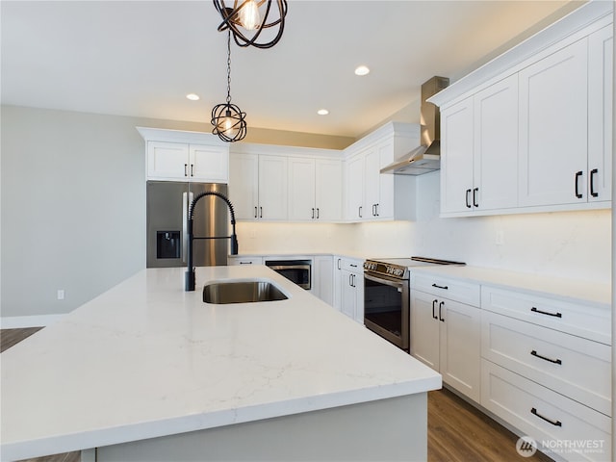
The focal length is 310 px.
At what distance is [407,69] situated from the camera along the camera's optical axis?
9.95ft

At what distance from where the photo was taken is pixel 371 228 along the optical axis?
4.64 metres

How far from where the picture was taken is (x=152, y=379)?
2.24ft

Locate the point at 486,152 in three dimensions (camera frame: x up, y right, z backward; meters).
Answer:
(0.60, 1.36, -2.35)

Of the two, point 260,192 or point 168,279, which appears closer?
point 168,279

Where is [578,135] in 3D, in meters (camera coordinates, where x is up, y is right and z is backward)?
(0.54, 1.52, -1.74)

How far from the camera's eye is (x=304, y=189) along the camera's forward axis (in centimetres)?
468

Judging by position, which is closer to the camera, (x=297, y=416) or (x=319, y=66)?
(x=297, y=416)

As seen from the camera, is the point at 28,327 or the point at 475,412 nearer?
the point at 475,412

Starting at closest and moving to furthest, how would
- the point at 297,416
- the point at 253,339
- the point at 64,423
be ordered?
1. the point at 64,423
2. the point at 297,416
3. the point at 253,339

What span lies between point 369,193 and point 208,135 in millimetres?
2217

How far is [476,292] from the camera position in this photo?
209 cm

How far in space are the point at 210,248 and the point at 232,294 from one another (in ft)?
6.35

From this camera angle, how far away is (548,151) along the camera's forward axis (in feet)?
6.27

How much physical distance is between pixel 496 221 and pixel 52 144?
528cm

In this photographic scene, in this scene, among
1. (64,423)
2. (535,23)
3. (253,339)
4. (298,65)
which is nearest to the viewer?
(64,423)

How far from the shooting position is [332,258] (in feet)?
14.8

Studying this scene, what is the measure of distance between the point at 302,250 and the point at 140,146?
2.79 m

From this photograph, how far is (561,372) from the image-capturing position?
159cm

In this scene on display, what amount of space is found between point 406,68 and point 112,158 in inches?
154

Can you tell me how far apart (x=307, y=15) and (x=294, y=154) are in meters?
2.39

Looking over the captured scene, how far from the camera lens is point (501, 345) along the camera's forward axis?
190 centimetres

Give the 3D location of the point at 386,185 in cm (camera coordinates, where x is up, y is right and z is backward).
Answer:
(55, 94, -372)
